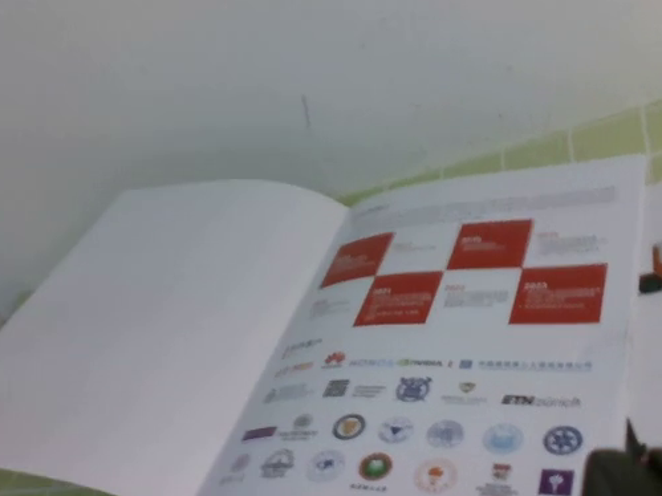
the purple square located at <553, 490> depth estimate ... 33.9 cm.
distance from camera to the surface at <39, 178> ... 75.2 cm.
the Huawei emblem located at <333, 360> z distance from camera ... 46.5 cm.
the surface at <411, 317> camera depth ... 47.1 cm.
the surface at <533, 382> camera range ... 39.5 cm.
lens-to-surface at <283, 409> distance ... 44.8 cm.
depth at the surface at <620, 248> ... 45.8 cm.
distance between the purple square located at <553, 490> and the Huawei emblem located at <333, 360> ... 16.1 cm.
